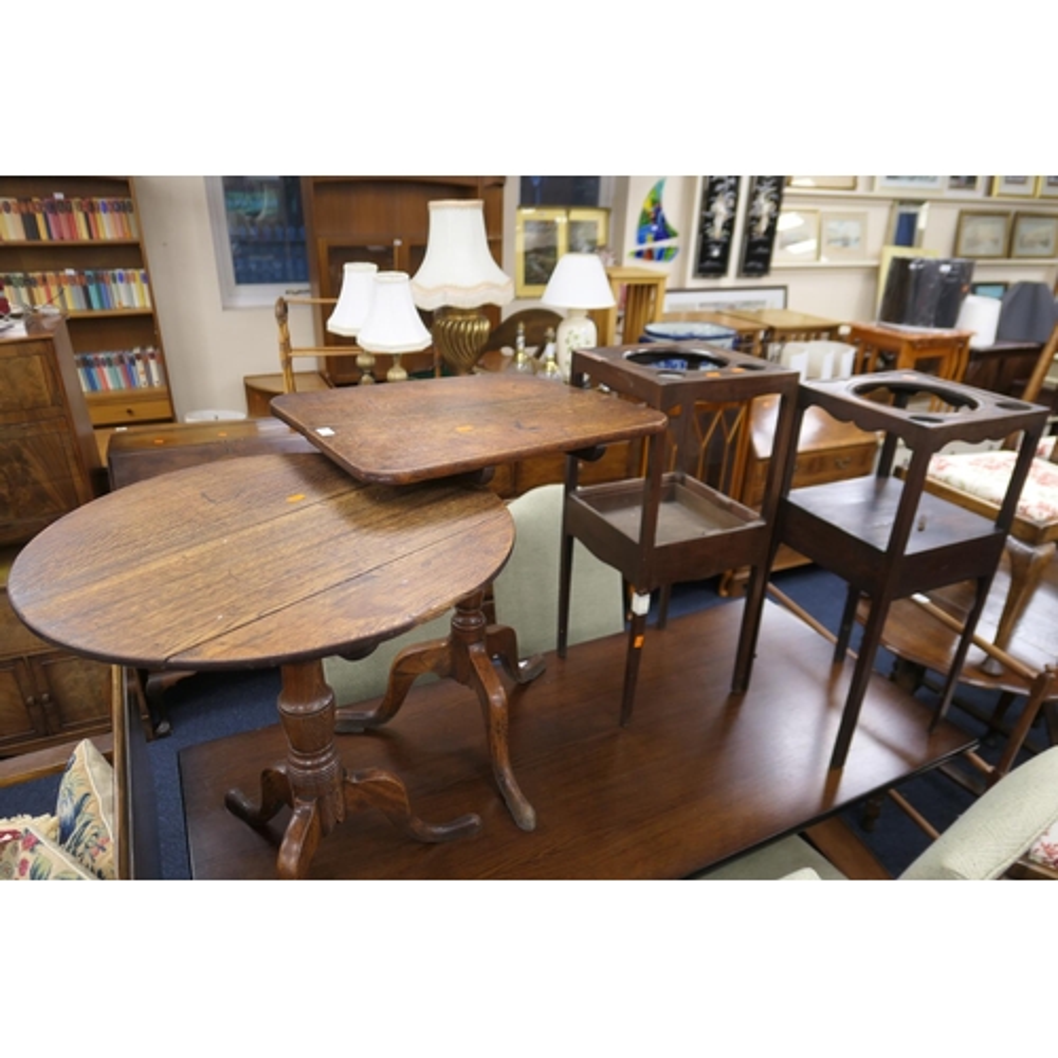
The table lamp at (460, 282) appears at a camera distance of 2.85 meters.
The oval wooden tabletop at (254, 563) has a depth from the camera of 1.48 meters.
The estimated depth of the rectangular tilt top table at (458, 426) from the camera is 1.79 meters.
Along the viewing axis, the spot at (697, 673) lies beyond the spot at (350, 845) by 0.50 meters.
